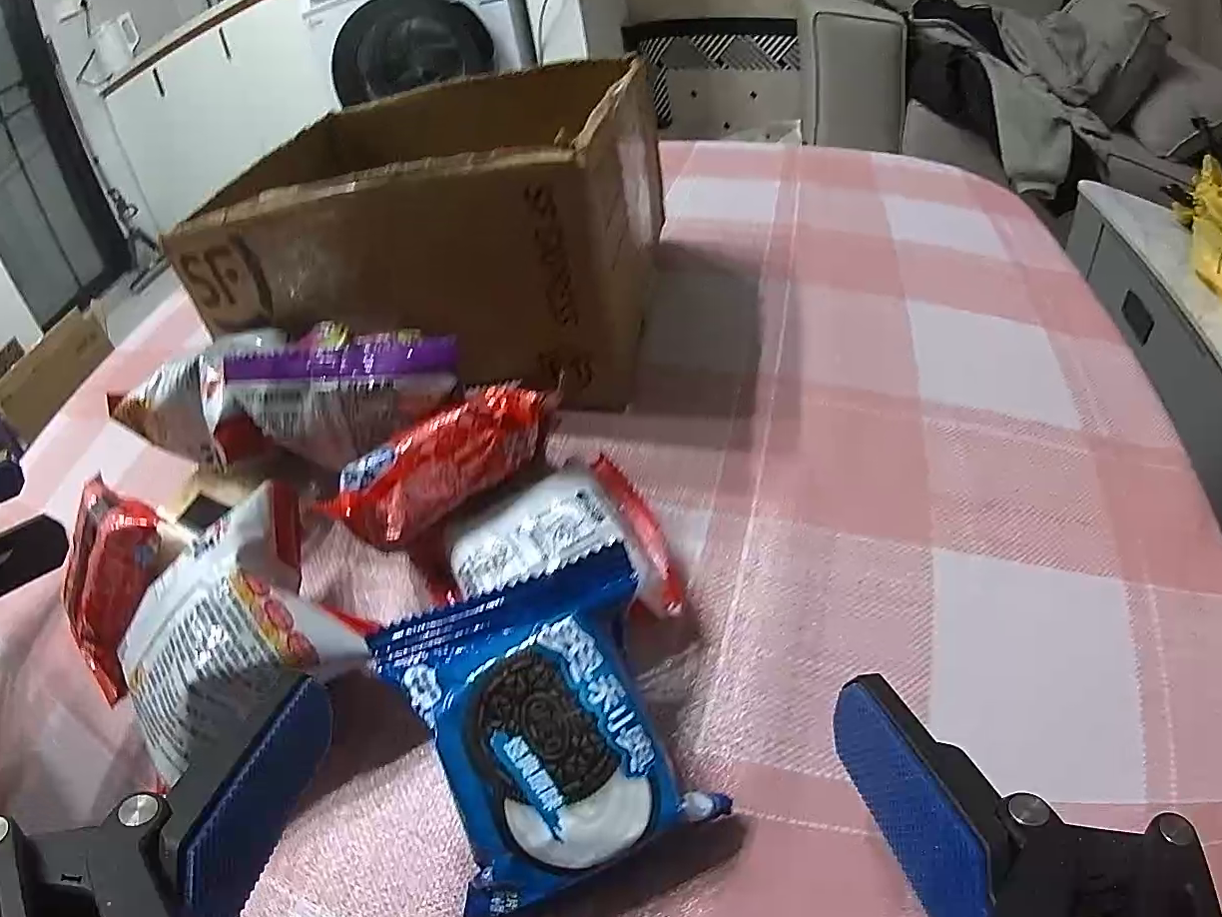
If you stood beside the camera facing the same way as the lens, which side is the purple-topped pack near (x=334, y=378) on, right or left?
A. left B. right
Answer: A.
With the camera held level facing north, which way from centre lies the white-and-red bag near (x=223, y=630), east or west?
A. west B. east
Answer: A.
